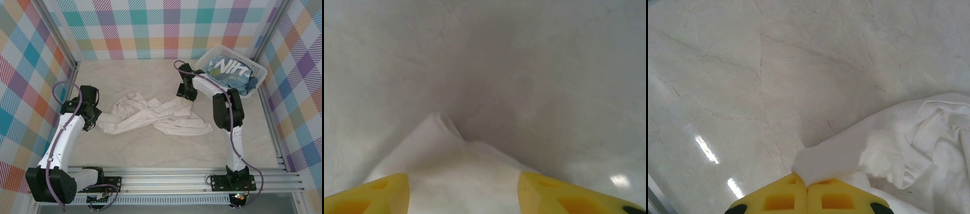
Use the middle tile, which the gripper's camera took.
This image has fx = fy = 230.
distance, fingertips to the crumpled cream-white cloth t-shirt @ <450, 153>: 17 millimeters
